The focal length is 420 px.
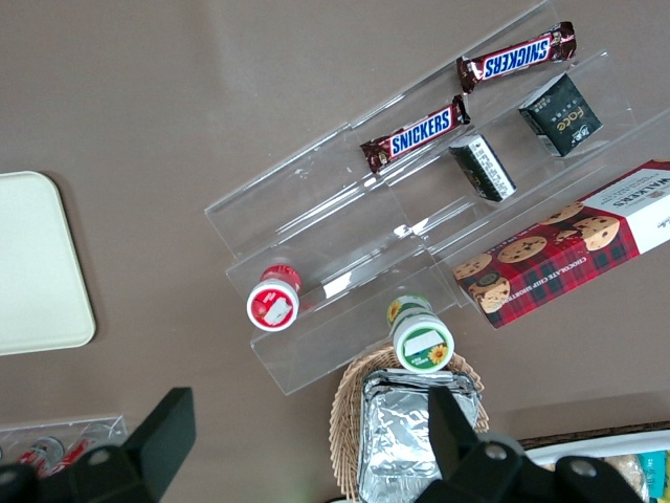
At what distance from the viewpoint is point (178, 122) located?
53.4 centimetres

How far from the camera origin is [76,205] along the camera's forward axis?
55.8cm

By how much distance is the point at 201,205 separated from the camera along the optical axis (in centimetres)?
55.9

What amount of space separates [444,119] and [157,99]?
0.357m

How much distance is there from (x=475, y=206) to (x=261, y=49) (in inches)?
13.54

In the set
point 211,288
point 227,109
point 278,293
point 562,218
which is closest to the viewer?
point 278,293

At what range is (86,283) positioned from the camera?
0.584m

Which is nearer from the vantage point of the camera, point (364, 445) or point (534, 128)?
point (534, 128)

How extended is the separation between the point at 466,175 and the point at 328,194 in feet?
0.586

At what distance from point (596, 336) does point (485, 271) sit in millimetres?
296

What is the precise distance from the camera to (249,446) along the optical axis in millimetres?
654

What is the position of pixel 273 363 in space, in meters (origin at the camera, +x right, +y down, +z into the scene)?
(-0.081, 0.137, 0.497)

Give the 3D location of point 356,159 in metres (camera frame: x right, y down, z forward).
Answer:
(0.020, -0.117, 0.549)

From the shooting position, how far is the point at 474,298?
41.2 centimetres

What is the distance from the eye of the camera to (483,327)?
1.987 feet

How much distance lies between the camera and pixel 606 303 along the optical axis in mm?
599

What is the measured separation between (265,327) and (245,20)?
1.221 ft

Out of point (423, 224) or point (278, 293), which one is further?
point (423, 224)

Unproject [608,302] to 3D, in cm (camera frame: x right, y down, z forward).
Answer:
(38.2, 7.7, 59.8)

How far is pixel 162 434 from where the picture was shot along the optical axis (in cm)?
11.8

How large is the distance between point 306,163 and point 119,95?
0.810ft

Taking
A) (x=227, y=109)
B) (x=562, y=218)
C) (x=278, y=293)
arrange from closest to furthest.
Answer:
(x=278, y=293) → (x=562, y=218) → (x=227, y=109)
